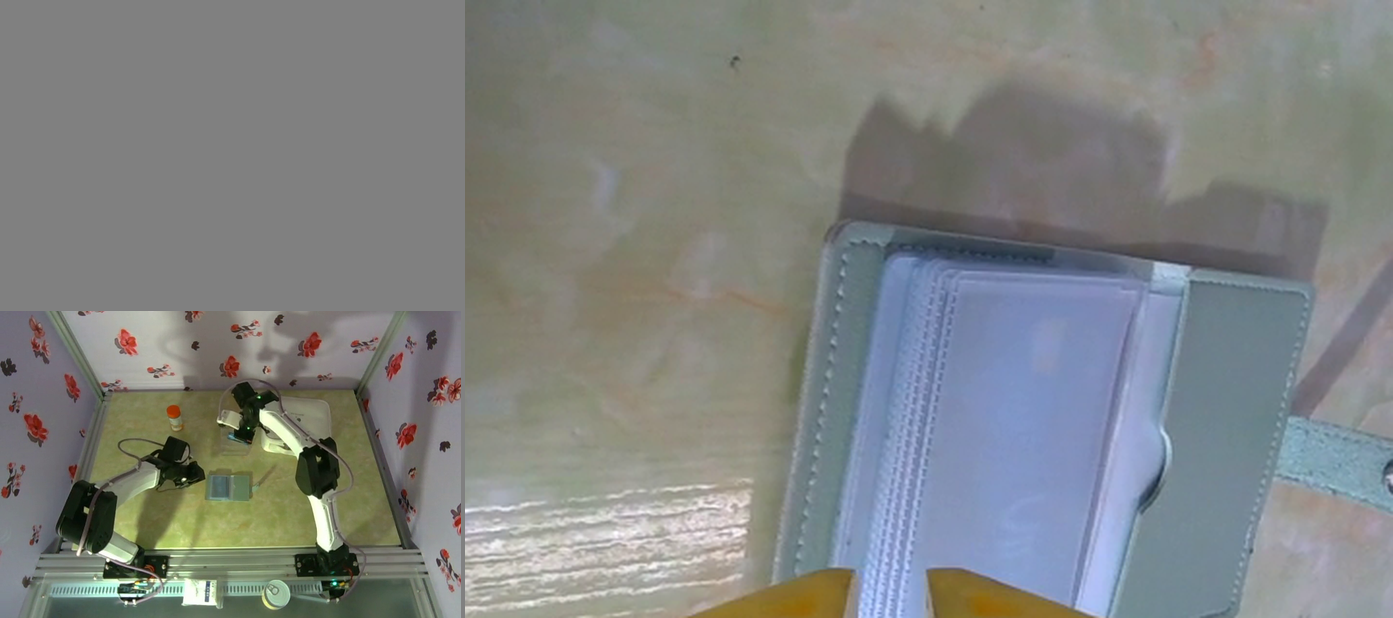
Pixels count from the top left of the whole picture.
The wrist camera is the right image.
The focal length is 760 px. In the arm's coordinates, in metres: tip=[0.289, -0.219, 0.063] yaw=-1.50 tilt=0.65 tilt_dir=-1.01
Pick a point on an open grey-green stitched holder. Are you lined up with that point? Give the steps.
Open grey-green stitched holder: pixel (1240, 440)
Spot straight below the gripper: (735, 434)
Offset right in the picture ≈ 0.143 m
Offset up in the picture ≈ -0.029 m
Picture right, in the arm's axes = (cos(yaw), sin(yaw)) = (cos(-1.50), sin(-1.50)) = (0.071, -0.997)
Picture up, in the arm's axes = (-sin(yaw), cos(yaw)) = (0.997, 0.071)
Move = offset right × picture right + offset up × picture up = 0.143 × (0.071, -0.997) + (-0.029) × (0.997, 0.071) = (-0.019, -0.145) m
Goal = tip + move = (0.289, -0.219) + (-0.019, -0.145) = (0.270, -0.364) m
Length of the move = √((-0.019)² + (-0.145)²) = 0.146 m
Lined up (within 0.02 m)? 0.146 ≥ 0.02, so no
